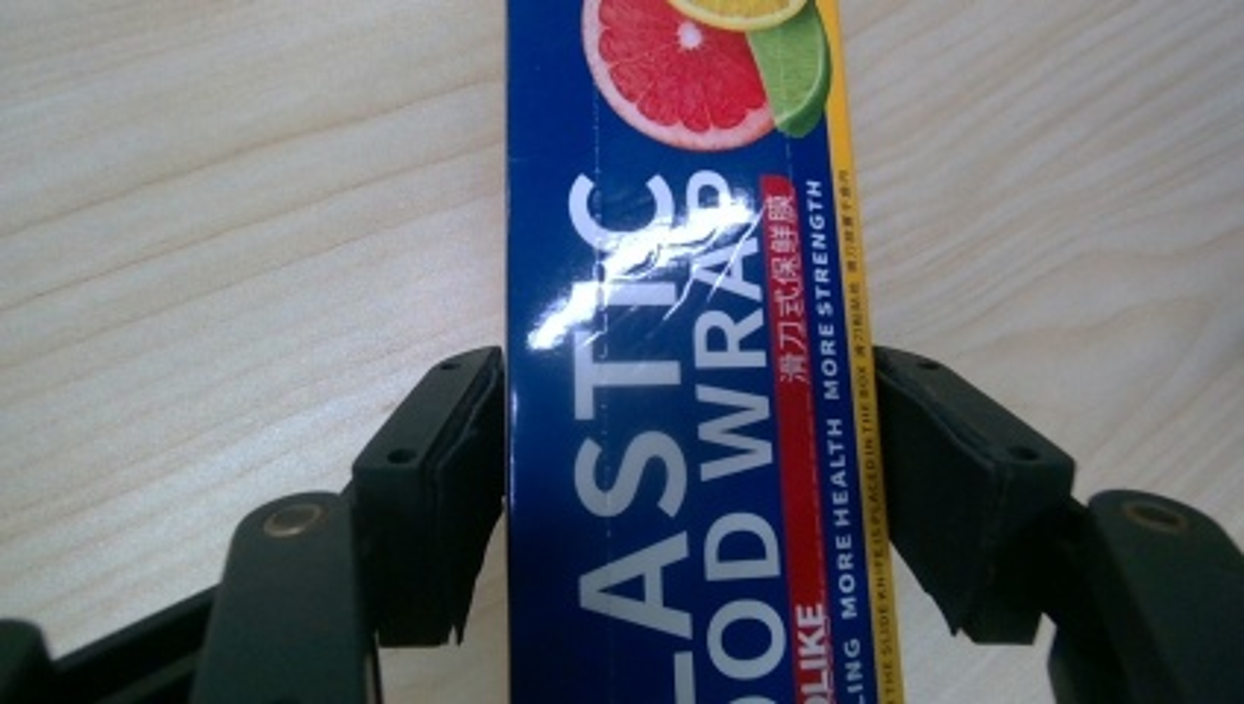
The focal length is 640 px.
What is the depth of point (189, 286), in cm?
12.4
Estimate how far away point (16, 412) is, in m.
0.116
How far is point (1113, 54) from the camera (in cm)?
17.5
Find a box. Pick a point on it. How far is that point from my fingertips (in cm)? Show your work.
Where the fingertips would meet: at (676, 394), depth ~ 11.4 cm
Box: at (702, 544), depth ~ 7.1 cm
Forward = object depth - fingertip depth = 7.1 - 11.4 = -4.3 cm
Right of the fingertips ~ -0.1 cm
Down from the fingertips ~ 1.4 cm
Total distance = sqrt(forward**2 + right**2 + down**2) = sqrt((-4.3)**2 + (-0.1)**2 + 1.4**2) = 4.5 cm
